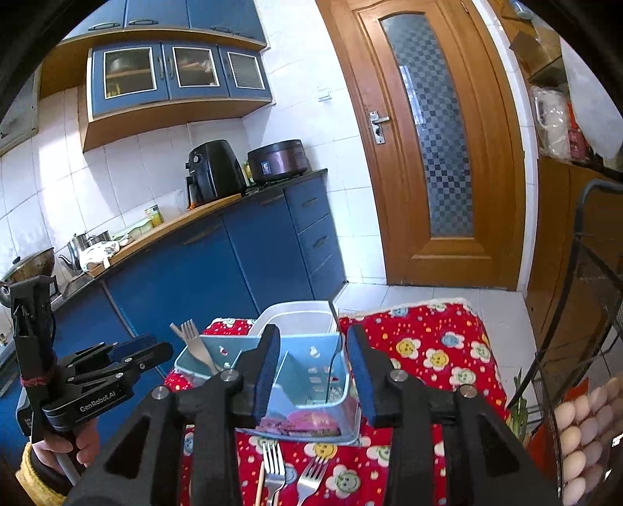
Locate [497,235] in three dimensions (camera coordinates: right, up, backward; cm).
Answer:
(98.7, 18.7, -98.9)

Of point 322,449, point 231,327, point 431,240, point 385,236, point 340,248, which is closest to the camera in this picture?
point 322,449

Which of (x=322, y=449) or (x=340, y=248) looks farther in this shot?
(x=340, y=248)

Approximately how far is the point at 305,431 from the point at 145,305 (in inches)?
23.07

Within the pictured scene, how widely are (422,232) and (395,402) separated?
4.309 feet

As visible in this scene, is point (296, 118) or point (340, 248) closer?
point (296, 118)

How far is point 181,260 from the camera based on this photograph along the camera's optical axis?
2.173 ft

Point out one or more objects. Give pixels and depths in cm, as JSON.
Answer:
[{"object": "divided caddy", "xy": [311, 369], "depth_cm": 25.2}, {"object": "upright fork", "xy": [196, 348], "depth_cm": 25.9}, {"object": "tabletop", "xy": [447, 350], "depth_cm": 30.5}, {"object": "basket", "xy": [295, 315], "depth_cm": 39.5}]

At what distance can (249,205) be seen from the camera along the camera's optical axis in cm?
89.1

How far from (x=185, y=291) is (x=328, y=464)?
65.3 centimetres

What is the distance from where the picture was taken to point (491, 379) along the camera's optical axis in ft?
0.76

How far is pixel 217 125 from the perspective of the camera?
4.046ft

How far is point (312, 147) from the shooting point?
1.30 m

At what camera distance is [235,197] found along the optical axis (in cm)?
82.1

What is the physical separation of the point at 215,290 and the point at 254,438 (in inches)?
24.24

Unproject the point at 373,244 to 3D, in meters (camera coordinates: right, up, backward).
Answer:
(0.380, 0.163, -1.436)

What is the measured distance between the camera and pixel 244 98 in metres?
1.03

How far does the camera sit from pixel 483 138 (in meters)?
0.80
